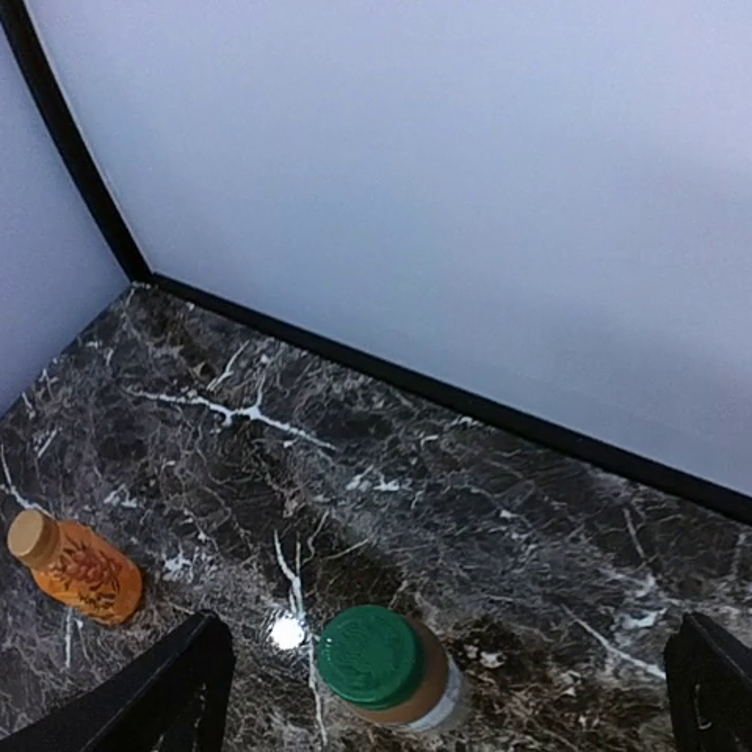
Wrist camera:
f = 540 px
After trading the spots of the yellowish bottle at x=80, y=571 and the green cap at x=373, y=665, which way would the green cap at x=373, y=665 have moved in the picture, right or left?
left
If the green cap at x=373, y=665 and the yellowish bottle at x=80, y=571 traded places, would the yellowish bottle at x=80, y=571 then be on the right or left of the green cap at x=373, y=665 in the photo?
right
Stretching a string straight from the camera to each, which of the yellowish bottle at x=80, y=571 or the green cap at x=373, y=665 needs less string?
the green cap
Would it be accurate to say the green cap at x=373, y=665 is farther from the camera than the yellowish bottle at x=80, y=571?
no
